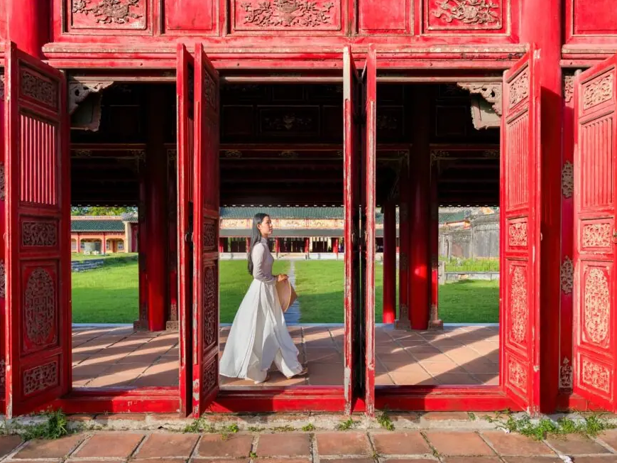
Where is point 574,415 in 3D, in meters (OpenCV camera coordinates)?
(2.13, 1.48, 3.49)

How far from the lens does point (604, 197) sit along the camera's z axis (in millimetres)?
3340

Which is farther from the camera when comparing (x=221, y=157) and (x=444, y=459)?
(x=221, y=157)

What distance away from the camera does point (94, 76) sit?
3597 mm

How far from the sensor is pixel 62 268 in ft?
11.6

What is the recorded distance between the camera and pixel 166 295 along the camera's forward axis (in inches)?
262

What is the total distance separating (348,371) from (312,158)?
14.3 feet

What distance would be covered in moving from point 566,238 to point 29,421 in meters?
4.54

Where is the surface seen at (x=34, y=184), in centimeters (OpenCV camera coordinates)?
(-214, -36, 334)

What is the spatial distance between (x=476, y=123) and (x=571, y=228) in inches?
46.8

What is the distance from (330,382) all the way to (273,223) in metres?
29.1

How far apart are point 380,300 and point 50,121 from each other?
9.16 meters

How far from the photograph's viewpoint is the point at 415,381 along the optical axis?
13.5 ft

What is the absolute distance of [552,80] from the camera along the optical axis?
356 cm

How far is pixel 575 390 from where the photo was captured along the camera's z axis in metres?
3.57

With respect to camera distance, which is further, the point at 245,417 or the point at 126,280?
the point at 126,280

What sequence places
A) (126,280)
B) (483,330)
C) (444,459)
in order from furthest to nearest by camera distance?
(126,280)
(483,330)
(444,459)

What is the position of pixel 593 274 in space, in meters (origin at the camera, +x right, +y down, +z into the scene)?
(2.24, 0.34, 3.43)

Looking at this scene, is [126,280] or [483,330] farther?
[126,280]

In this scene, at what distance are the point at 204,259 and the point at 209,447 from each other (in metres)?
1.37

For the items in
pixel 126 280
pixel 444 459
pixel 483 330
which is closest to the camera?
pixel 444 459

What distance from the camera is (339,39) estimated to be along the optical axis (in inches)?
143

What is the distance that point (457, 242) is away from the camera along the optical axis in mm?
31596
